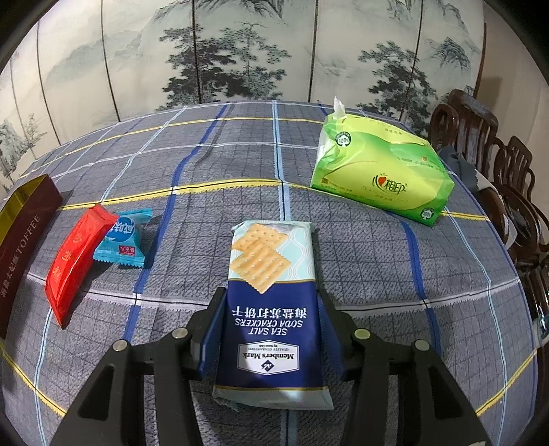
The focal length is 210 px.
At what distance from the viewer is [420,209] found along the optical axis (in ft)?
0.516

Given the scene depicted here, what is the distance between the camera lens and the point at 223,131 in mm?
282

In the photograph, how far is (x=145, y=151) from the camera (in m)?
0.255

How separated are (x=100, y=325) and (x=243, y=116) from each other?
0.367m

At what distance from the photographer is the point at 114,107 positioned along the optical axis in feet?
2.291

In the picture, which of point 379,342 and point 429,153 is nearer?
point 379,342

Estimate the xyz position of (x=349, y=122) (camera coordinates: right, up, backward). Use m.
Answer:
(0.072, 0.106, -0.164)

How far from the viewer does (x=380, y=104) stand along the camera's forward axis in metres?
0.781

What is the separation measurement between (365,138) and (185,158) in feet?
0.659

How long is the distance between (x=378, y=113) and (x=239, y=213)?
3.452ft

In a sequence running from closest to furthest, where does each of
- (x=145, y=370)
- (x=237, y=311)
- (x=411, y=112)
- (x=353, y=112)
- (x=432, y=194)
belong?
1. (x=145, y=370)
2. (x=237, y=311)
3. (x=432, y=194)
4. (x=353, y=112)
5. (x=411, y=112)

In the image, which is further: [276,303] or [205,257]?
[205,257]

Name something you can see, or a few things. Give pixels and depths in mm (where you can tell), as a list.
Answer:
- red packet [77, 261]
- green tissue pack [381, 175]: 152 mm
- blue soda cracker packet [271, 309]: 105 mm
- small blue packet [125, 240]: 127 mm

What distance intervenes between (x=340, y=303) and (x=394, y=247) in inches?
2.75

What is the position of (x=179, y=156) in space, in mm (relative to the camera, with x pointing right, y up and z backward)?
(-115, 103, -235)

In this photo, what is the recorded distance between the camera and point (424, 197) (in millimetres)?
147

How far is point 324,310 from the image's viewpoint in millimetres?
95

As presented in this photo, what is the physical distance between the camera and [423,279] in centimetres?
13.2
